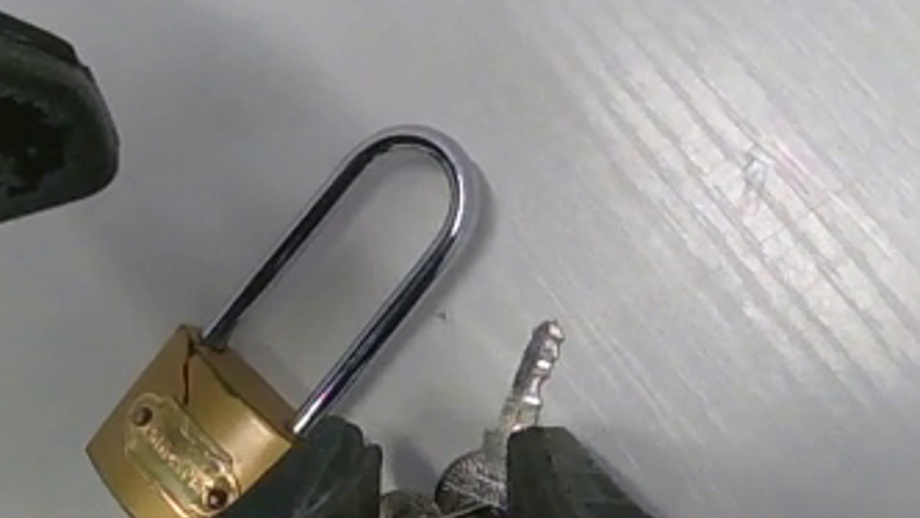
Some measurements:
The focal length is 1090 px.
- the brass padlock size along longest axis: 72 mm.
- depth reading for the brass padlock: 161 mm.
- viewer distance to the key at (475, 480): 154 mm.
